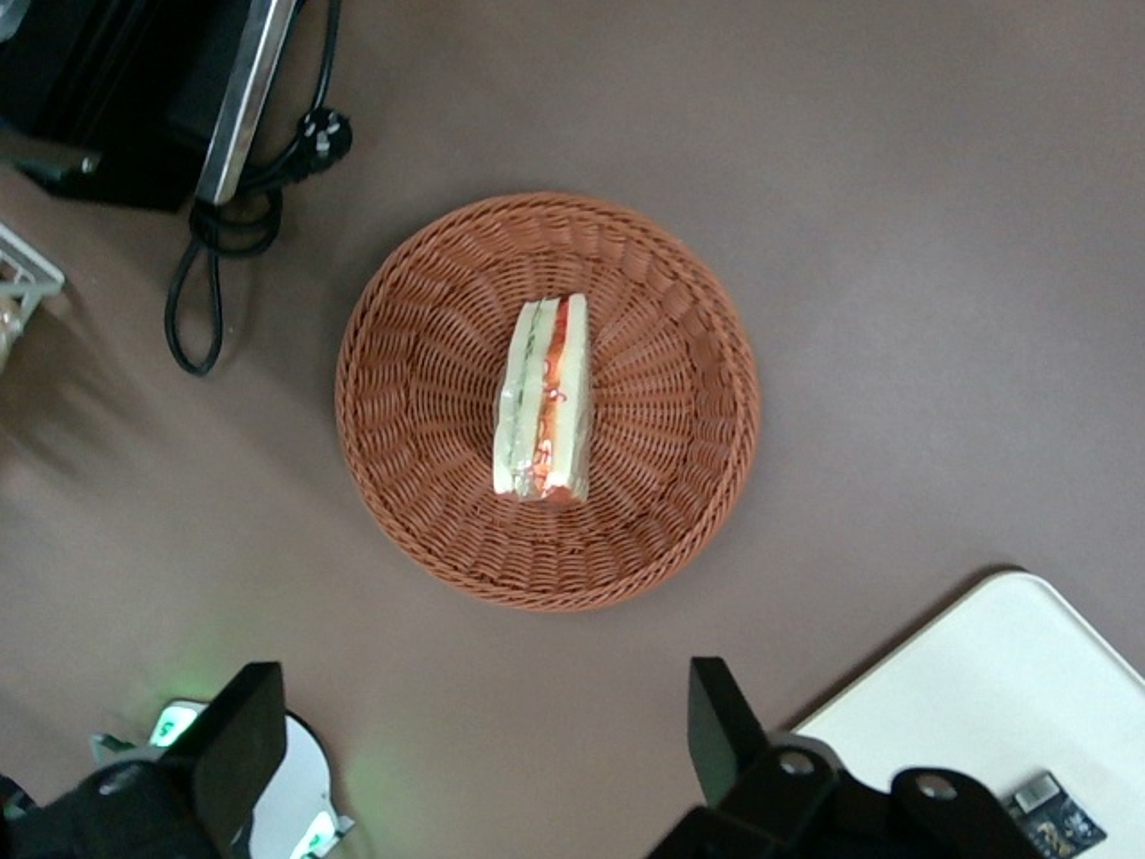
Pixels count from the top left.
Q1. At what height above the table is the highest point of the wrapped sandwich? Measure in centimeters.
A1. 12.9

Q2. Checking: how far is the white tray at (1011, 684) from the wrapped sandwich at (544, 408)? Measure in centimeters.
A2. 43.6

